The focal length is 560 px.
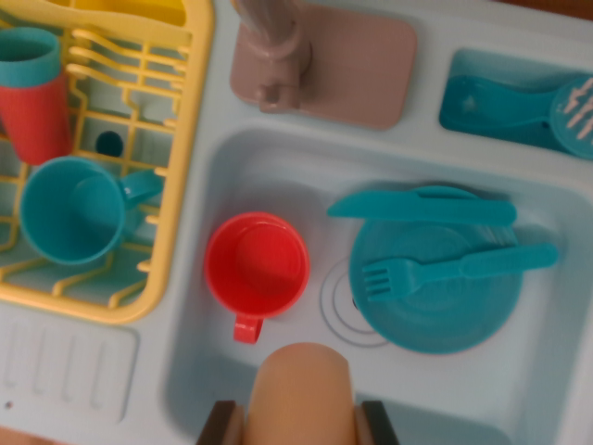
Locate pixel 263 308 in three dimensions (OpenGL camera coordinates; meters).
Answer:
(-0.021, -0.046, -0.323)

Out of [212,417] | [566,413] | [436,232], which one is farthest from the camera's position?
[436,232]

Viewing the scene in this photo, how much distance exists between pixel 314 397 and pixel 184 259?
0.17 meters

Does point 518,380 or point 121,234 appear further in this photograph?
point 518,380

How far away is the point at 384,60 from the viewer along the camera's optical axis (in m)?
0.27

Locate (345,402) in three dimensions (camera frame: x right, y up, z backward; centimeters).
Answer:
(1.1, -4.3, -13.9)

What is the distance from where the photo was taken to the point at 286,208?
349mm

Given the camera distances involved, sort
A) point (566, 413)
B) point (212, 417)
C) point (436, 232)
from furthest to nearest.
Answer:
point (436, 232)
point (566, 413)
point (212, 417)

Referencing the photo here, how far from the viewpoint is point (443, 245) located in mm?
335

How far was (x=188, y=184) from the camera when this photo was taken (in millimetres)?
290

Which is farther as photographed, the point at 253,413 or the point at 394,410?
the point at 394,410

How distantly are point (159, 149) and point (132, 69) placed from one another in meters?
0.05

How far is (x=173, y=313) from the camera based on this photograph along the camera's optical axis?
299 mm

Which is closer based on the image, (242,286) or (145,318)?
(145,318)

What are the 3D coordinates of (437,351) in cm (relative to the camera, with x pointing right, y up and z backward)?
(8.0, -7.2, -32.9)

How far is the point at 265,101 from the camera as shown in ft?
0.77

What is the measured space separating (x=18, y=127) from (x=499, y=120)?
0.26m

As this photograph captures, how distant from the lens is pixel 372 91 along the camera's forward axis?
0.27 m

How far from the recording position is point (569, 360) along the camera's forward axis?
0.29 metres

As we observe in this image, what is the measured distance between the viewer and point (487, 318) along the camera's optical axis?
12.94 inches

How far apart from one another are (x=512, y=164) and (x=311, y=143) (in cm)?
10.2

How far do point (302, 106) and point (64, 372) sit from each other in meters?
0.19

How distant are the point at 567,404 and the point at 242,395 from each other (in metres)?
0.19
